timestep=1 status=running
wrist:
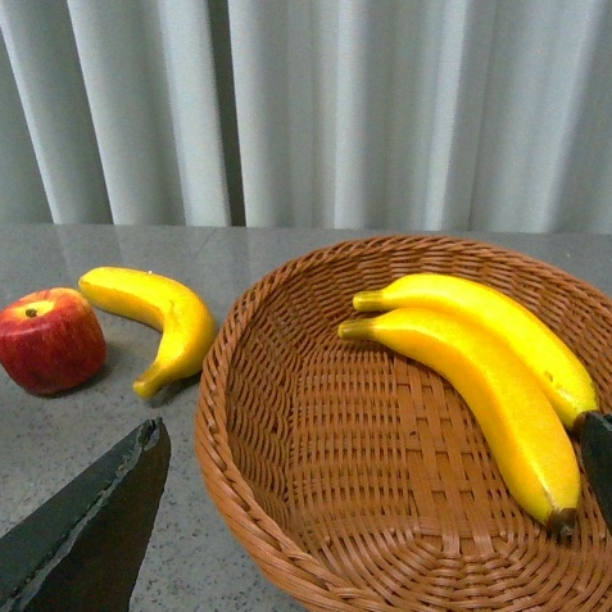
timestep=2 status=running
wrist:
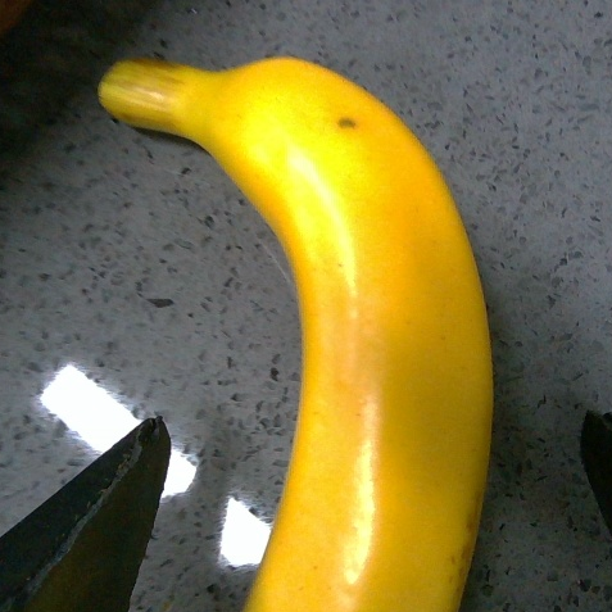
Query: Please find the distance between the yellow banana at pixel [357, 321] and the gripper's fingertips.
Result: 23 millimetres
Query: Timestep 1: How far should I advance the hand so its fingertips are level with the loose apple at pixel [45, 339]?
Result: 201 millimetres
